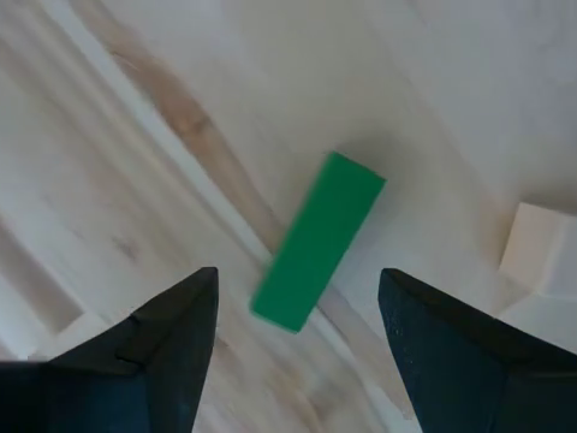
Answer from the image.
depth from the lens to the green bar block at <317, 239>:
0.16 m
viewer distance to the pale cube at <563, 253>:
0.15 m
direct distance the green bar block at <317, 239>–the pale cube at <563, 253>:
0.09 m
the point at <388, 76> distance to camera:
0.16 m
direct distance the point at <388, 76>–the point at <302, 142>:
0.04 m
